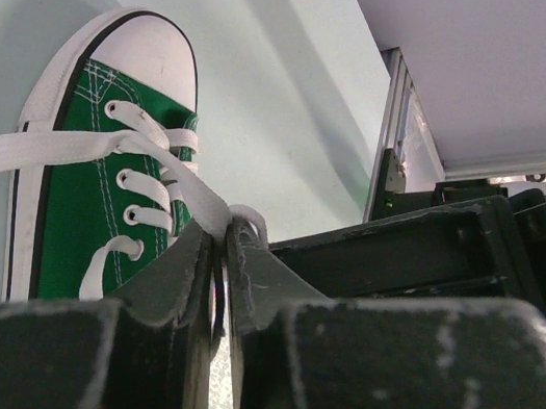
Assuming the fingertips can cover 5.4 centimeters in a straight line, is the sneaker too far for them to reach? Write 1 for yes and 0 for no.
Answer: 1
Image question: is the sneaker up or down from the white toe cap at (146,51)?
Answer: Down.
If the gripper travels 4 centimeters the way it's pointing, do its fingertips pass the point level with the white toe cap at (146,51)? Write 1 for yes and 0 for no.
Answer: 0
Determine whether the white toe cap at (146,51) lies to the left or right of the gripper fingers in image coordinates.
Answer: Left.
